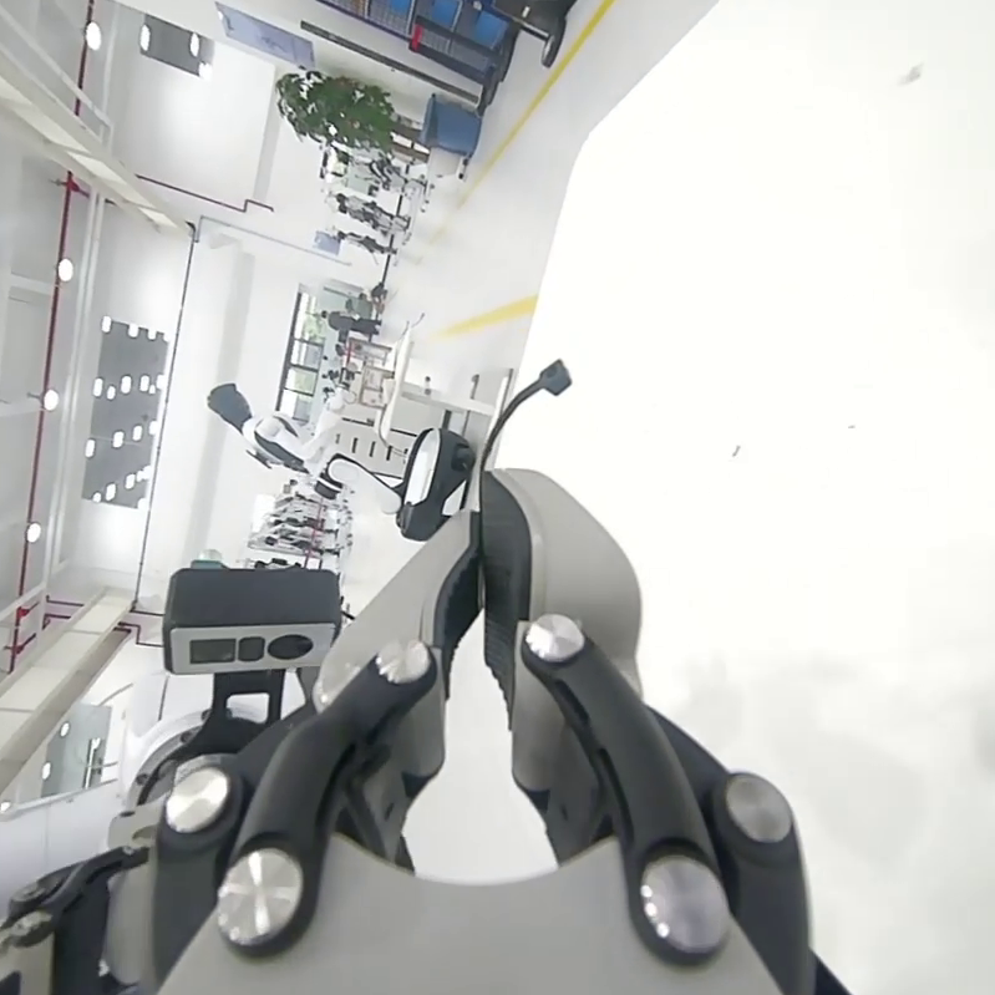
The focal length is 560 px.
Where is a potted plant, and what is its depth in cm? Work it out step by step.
Pixel: (338, 111)
Edges: (278, 98), (407, 124)
Size in the image = √((407 − 278)² + (124 − 98)²) = 132 px
Actual size ≈ 109.8 cm
Depth = focal length × actual size / size in the image = 560 × 109.8 / 132 = 465.8 cm
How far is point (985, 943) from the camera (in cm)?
18.6
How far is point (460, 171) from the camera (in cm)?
492.3
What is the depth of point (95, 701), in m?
6.065
